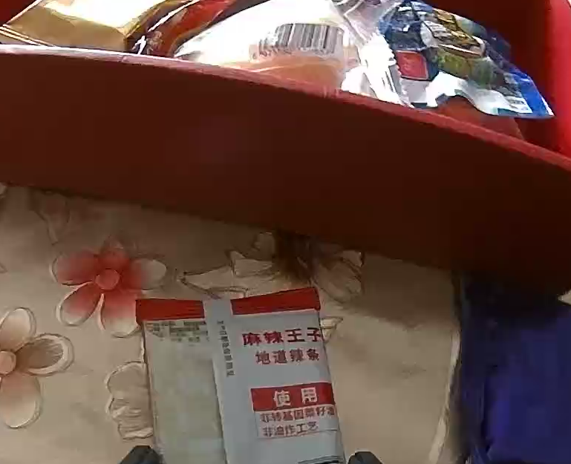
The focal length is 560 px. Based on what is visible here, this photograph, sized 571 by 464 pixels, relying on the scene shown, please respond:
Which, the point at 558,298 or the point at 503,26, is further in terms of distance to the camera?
the point at 503,26

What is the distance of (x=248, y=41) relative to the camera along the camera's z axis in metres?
0.176

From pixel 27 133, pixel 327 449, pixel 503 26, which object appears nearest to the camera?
pixel 327 449

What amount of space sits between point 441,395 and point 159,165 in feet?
0.403

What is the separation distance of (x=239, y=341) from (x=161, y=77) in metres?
0.083

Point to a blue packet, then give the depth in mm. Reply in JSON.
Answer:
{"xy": [457, 57], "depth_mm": 210}

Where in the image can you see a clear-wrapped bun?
(286, 42)

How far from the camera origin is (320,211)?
189mm

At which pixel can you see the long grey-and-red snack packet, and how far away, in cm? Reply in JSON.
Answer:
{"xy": [256, 443], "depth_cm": 15.0}

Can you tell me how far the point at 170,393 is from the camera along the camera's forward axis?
156 millimetres

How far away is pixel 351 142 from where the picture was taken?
16.1cm

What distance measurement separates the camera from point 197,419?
152 mm

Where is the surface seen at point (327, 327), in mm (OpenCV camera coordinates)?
(14, 32, 185)

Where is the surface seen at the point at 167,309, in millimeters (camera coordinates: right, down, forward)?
(-38, 24, 173)

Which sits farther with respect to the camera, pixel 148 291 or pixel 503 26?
pixel 503 26

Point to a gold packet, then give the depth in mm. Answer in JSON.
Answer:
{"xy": [93, 5], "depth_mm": 189}

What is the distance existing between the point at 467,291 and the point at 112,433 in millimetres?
135

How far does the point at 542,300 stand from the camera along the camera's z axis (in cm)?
19.4

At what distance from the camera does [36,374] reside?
0.160m

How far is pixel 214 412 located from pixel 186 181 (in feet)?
0.259

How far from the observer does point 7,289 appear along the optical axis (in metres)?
0.176
